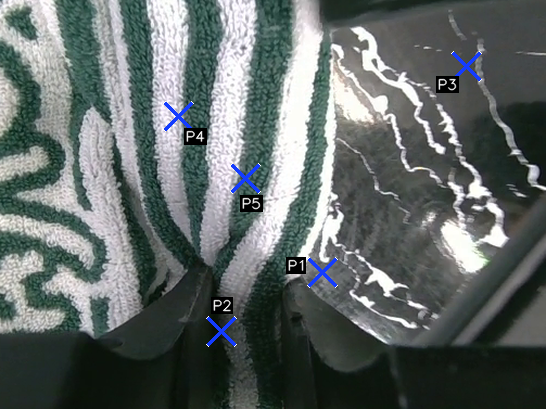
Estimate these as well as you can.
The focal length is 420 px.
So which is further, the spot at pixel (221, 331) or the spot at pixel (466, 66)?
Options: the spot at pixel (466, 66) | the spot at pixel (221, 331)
the spot at pixel (466, 66)
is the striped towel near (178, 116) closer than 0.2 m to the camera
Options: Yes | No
Yes
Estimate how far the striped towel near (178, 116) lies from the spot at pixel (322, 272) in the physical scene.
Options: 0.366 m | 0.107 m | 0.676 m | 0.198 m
0.107 m
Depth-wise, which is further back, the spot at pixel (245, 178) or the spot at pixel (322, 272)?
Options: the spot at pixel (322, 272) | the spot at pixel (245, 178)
the spot at pixel (322, 272)
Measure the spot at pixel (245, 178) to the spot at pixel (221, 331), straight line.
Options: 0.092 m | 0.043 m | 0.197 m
0.043 m
